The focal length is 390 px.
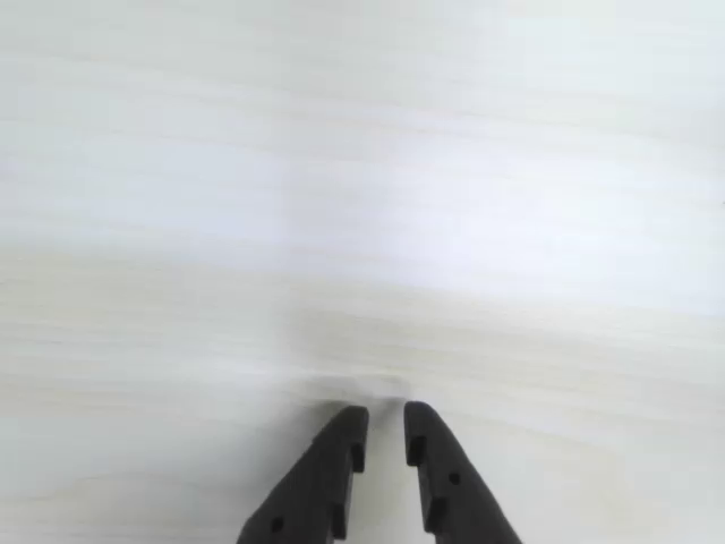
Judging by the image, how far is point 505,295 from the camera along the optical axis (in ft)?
0.407

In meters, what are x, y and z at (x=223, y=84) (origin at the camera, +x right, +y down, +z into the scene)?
(-0.033, -0.066, 0.122)

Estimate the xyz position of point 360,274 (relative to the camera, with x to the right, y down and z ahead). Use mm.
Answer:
(9, -7, 123)

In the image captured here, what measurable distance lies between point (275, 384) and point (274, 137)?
7.7 cm

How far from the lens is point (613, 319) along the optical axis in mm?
125

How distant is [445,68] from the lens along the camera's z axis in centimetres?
12.3

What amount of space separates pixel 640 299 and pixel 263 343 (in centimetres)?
12.0

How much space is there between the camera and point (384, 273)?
0.124 m

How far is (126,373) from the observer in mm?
122

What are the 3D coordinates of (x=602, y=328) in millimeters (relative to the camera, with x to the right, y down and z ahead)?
(86, 10, 125)

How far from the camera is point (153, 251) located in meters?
0.121

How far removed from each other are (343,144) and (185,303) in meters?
0.070

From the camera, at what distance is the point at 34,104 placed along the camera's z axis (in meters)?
0.120

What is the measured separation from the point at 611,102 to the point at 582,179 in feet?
0.087

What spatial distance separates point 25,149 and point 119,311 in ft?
0.187

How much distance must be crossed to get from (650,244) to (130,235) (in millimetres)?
163

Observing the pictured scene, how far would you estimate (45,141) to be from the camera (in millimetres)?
120

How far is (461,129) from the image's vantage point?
4.87 inches
